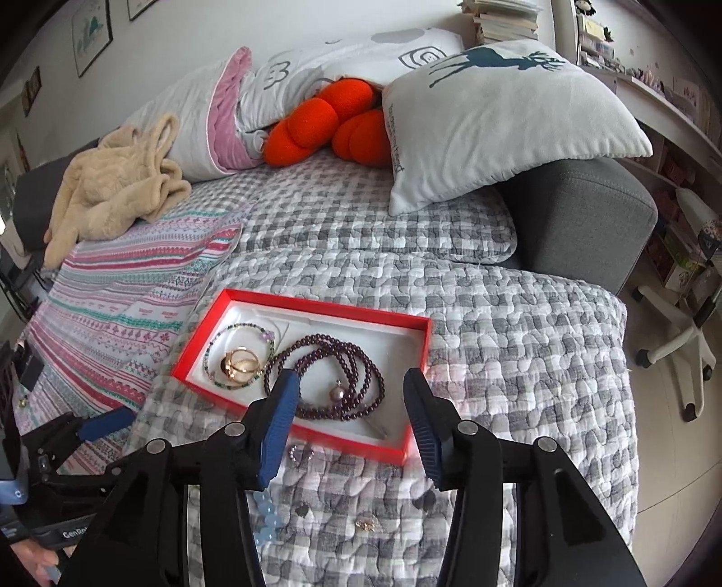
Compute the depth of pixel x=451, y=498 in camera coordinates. 5.8 inches or so.
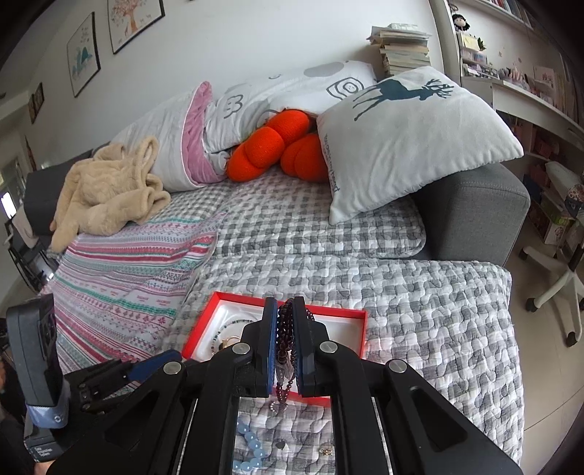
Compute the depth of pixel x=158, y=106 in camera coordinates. 32.4 inches or so.
